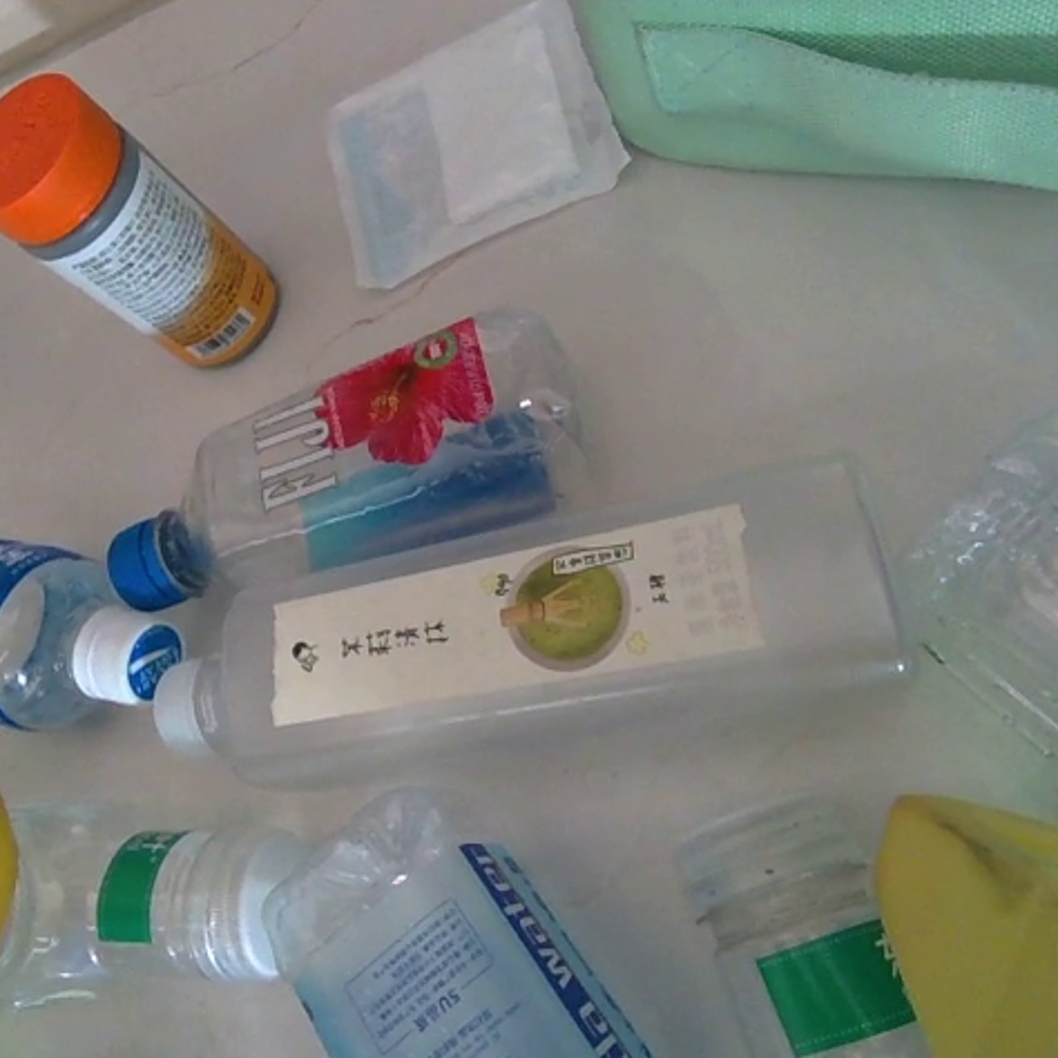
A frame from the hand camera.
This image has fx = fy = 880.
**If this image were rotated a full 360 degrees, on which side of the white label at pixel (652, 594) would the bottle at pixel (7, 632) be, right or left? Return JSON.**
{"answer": "left"}

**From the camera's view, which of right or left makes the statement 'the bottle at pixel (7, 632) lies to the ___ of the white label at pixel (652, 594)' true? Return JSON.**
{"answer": "left"}

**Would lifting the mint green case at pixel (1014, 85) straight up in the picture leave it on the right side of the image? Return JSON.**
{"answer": "yes"}

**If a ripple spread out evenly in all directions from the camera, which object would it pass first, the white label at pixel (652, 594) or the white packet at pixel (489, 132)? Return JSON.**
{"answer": "the white label"}

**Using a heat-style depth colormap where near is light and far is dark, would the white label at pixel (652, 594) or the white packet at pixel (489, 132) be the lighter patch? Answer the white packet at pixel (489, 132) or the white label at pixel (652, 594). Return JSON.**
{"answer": "the white label"}

